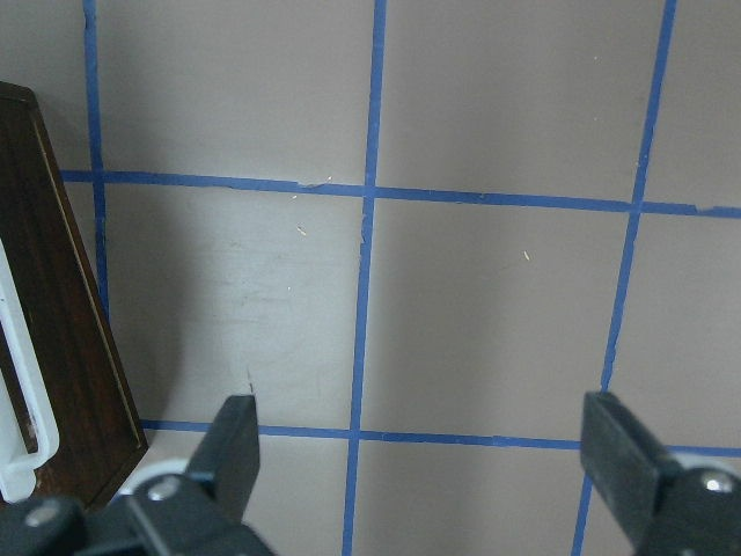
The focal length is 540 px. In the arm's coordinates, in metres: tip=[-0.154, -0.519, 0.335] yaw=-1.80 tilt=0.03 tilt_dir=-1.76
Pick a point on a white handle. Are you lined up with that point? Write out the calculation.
White handle: at (19, 463)
Spot straight below the gripper: (391, 242)
Gap right in the image ≈ -0.243 m
Gap up in the image ≈ -0.112 m
Image right, in the arm's axes = (cos(yaw), sin(yaw)) = (cos(-1.80), sin(-1.80)) = (-0.227, -0.974)
Image up, in the arm's axes = (-sin(yaw), cos(yaw)) = (0.974, -0.227)
Move = gap right × image right + gap up × image up = -0.243 × (-0.227, -0.974) + (-0.112) × (0.974, -0.227) = (-0.054, 0.262) m
New position = tip + move = (-0.154, -0.519) + (-0.054, 0.262) = (-0.208, -0.257) m
Distance to move = √((-0.054)² + 0.262²) = 0.268 m
Lined up (within 0.02 m)? 0.268 ≥ 0.02, so no
